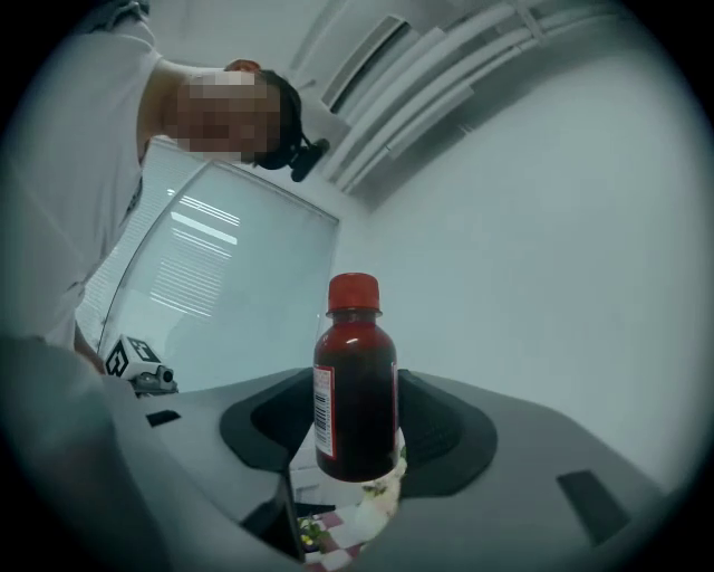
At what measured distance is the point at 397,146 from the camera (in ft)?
3.340

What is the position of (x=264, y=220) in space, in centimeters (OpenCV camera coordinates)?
(-59.2, -40.9, 94.8)

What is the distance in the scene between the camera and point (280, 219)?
3.313 ft

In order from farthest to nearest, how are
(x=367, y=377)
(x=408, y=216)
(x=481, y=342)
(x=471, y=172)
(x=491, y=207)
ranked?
(x=408, y=216) > (x=471, y=172) > (x=491, y=207) > (x=481, y=342) > (x=367, y=377)

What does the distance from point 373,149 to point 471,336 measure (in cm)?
129.4

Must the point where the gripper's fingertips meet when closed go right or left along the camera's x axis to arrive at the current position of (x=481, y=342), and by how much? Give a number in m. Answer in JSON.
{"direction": "right", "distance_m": 0.428}

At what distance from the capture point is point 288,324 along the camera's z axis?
2.870 feet

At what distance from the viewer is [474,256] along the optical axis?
601 mm

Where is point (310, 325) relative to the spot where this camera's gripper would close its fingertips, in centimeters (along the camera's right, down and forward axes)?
(-27.0, 18.0, 83.3)

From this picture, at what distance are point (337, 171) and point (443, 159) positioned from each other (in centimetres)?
84.2

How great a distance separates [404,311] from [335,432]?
78.9cm

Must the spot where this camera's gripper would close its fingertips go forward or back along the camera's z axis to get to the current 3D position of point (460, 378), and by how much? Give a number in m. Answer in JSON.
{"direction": "forward", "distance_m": 0.392}

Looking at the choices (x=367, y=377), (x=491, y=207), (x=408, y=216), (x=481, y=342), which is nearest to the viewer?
(x=367, y=377)

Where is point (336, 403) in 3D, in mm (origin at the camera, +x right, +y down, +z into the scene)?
(-12, 66, 83)

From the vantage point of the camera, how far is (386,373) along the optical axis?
9.2cm

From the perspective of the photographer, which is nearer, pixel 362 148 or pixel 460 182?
pixel 460 182

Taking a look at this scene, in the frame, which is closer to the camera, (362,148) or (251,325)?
(251,325)

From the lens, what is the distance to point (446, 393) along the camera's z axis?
0.213 feet

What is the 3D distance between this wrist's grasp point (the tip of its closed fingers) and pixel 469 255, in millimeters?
720

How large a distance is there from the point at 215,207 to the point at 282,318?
0.798 meters

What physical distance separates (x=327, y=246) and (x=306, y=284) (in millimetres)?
330

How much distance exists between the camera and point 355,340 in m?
0.093

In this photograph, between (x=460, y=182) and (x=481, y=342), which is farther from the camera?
(x=460, y=182)

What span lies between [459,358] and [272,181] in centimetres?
148.7

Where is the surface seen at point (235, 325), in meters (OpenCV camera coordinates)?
(-0.615, 0.202, 0.725)

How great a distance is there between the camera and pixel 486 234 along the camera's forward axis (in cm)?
57.7

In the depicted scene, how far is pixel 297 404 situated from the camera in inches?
3.19
